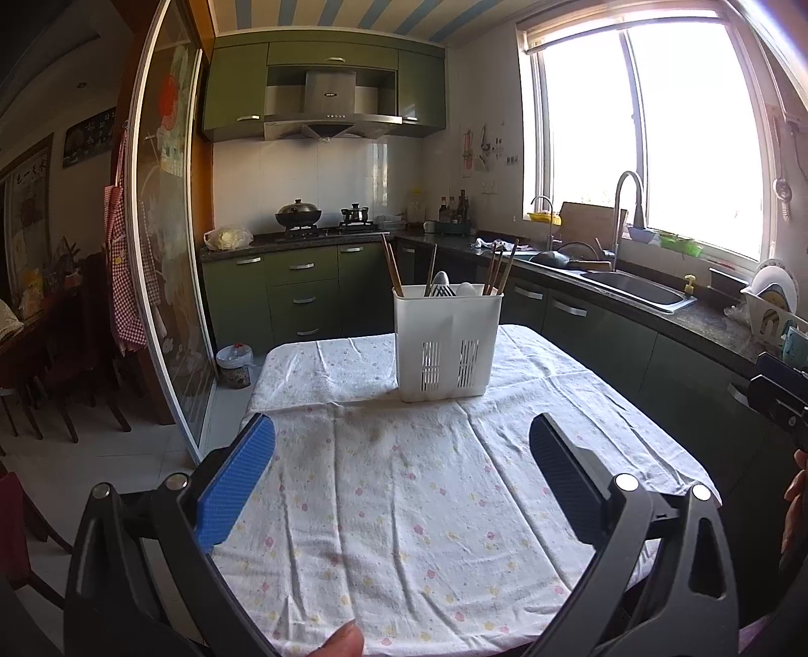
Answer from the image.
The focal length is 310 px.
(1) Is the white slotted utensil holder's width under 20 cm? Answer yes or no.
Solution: Yes
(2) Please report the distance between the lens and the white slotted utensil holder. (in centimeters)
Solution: 40.9
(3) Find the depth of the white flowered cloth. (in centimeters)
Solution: 27.5
